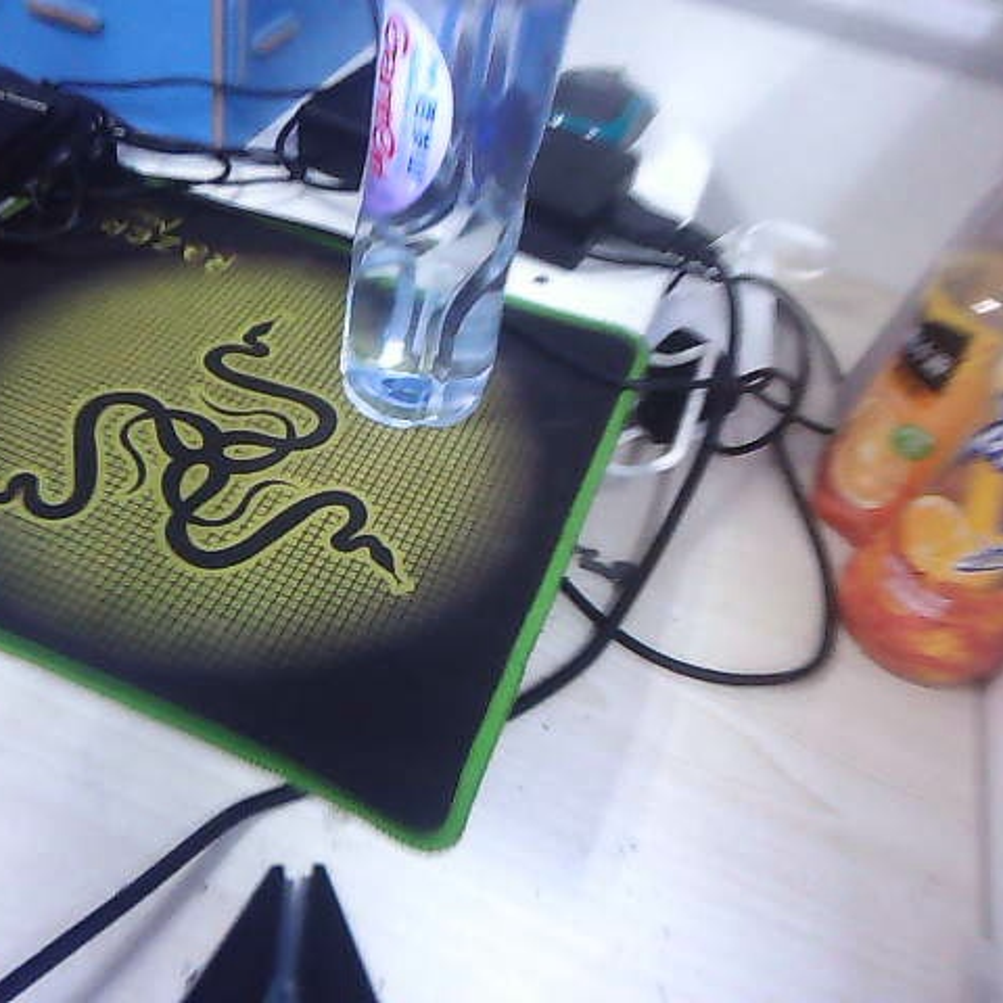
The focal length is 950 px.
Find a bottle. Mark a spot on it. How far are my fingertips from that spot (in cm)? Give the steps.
Where the fingertips would meet: at (295, 868), depth ≈ 9.6 cm
Bottle: at (467, 67), depth ≈ 26.1 cm
Forward = object depth - fingertip depth = 26.1 - 9.6 = 16.5 cm
Right of the fingertips ≈ 3.2 cm
Down from the fingertips ≈ -15.5 cm
Straight-line distance = √(forward² + right² + down²) = √(16.5² + 3.2² + (-15.5)²) = 22.9 cm
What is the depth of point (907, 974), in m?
0.305
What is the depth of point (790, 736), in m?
0.363
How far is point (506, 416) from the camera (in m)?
0.368
